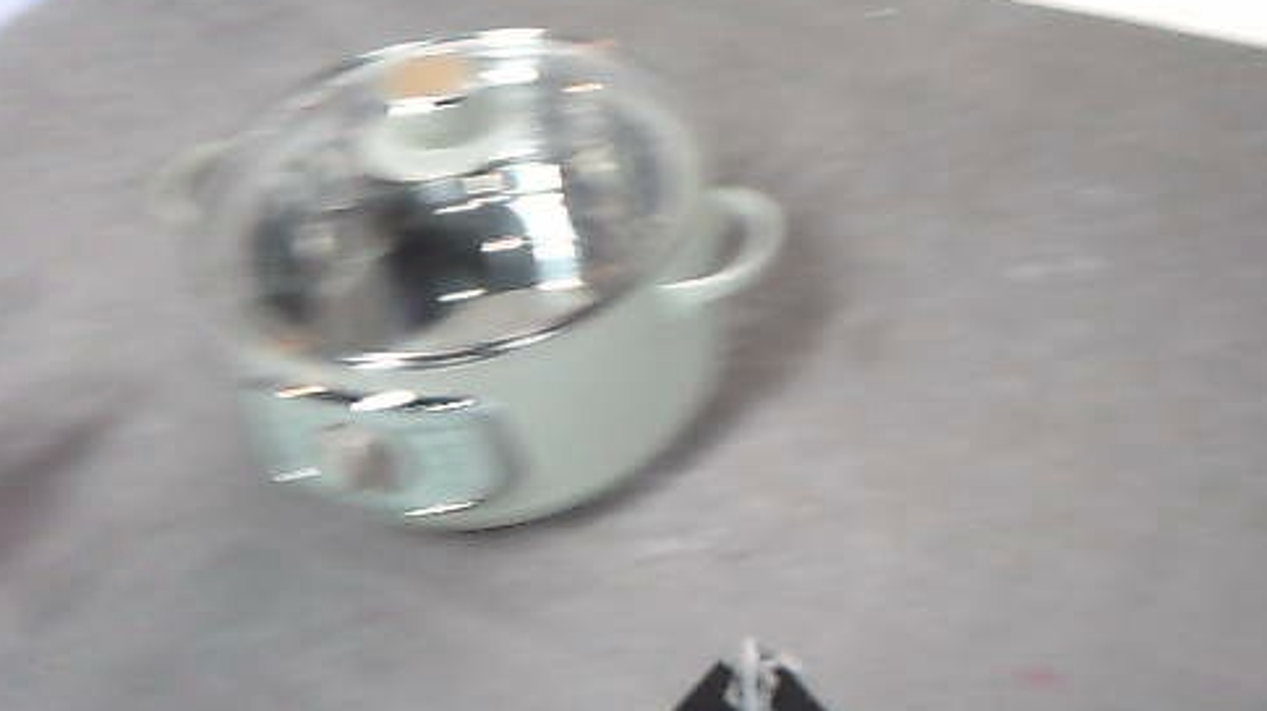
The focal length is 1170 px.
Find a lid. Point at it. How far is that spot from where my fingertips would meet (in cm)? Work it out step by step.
Where the fingertips would meet: at (759, 689), depth ~ 13.4 cm
Lid: at (481, 249), depth ~ 64.4 cm
Forward = object depth - fingertip depth = 64.4 - 13.4 = 51.0 cm
Right of the fingertips ~ -15.2 cm
Down from the fingertips ~ -14.2 cm
Straight-line distance = sqrt(forward**2 + right**2 + down**2) = sqrt(51.0**2 + (-15.2)**2 + (-14.2)**2) = 55.1 cm
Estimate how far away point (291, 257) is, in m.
0.59
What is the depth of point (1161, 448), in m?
0.60
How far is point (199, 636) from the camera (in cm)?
56.2
